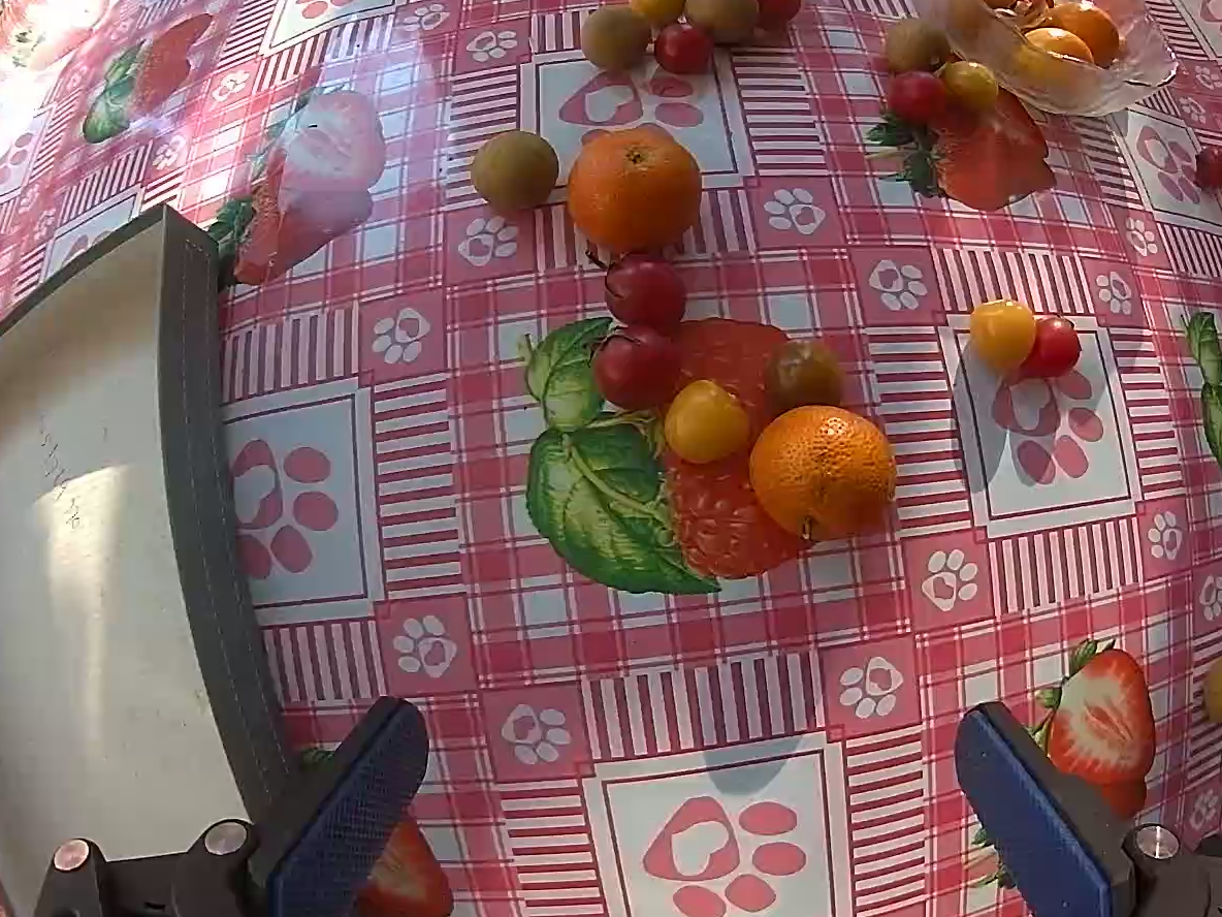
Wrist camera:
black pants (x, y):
no black pants in view
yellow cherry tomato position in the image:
(707, 421)
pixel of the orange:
(822, 471)
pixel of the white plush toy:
not in the image
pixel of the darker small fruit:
(804, 374)
